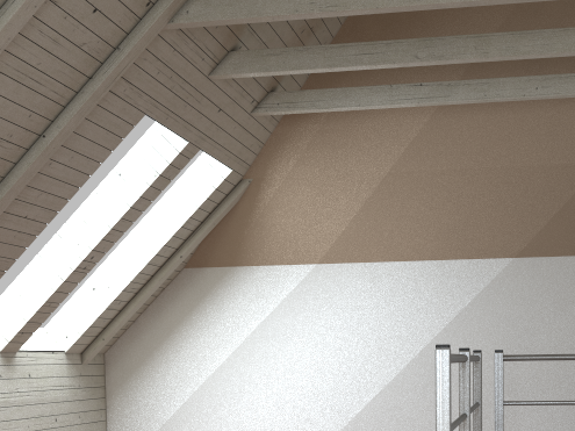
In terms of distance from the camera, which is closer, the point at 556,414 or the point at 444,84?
the point at 444,84

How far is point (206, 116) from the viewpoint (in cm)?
437

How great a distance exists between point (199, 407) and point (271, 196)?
1.18 metres

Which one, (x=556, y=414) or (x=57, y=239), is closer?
(x=57, y=239)

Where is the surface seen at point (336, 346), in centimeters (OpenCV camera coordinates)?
(25, 67, 528)

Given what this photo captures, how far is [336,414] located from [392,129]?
4.79 feet

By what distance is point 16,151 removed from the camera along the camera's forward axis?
11.3 ft

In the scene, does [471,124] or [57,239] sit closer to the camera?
[57,239]

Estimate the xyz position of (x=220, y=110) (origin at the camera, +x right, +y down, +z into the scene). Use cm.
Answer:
(-27, -42, 442)

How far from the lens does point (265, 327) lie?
5.38 meters

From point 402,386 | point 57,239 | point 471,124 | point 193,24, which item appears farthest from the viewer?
point 402,386

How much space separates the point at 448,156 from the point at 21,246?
6.75ft

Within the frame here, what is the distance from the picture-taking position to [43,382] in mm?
4854

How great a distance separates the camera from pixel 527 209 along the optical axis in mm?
4996

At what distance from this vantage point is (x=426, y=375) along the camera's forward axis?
5156mm

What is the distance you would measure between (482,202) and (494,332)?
25.6 inches

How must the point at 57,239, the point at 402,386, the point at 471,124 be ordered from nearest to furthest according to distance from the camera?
1. the point at 57,239
2. the point at 471,124
3. the point at 402,386

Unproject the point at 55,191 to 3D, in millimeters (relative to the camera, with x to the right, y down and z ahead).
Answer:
(-832, -78, 3826)

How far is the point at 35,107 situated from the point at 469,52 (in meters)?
1.55

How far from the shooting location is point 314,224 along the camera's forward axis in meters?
5.26

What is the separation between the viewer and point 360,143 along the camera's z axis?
5.00m

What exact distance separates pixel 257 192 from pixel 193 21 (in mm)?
1816

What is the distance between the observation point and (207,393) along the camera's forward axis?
5411 millimetres
